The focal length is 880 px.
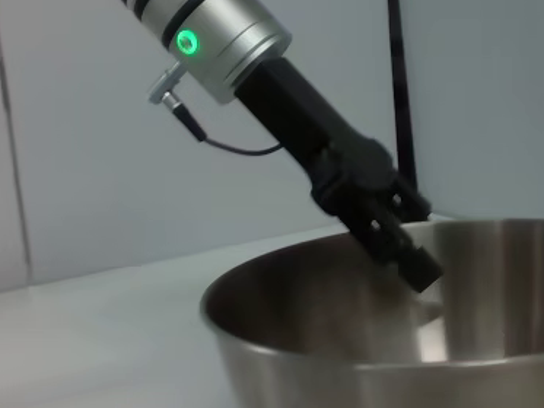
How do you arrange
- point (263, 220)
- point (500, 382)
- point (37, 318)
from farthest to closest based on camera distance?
point (263, 220) → point (37, 318) → point (500, 382)

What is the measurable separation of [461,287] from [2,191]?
477 millimetres

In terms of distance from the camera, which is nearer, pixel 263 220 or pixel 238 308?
pixel 238 308

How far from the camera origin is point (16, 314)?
2.465ft

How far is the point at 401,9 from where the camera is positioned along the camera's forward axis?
0.930 m

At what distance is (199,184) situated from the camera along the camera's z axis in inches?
34.52

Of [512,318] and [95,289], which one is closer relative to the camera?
[512,318]

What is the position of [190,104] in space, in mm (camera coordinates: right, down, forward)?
(-79, -97, 854)

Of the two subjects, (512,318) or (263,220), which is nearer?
(512,318)

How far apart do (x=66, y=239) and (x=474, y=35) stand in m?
0.428

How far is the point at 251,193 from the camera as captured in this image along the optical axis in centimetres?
90.3

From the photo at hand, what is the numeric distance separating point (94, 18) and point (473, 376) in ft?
1.990

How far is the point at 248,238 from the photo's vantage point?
91.2 cm

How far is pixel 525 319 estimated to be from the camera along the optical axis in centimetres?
44.8

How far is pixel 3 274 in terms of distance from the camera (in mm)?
819

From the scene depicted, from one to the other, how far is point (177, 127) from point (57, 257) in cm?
16.3

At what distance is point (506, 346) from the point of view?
1.482 ft

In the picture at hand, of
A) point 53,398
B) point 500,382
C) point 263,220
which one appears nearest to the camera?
point 500,382

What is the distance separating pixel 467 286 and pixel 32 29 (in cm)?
48.4

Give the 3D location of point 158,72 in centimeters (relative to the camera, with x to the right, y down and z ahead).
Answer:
(-10.8, -12.5, 83.7)

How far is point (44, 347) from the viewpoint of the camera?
2.156ft

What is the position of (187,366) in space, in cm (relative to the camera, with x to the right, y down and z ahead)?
(-5.4, 10.5, 58.5)

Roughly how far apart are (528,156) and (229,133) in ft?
0.952
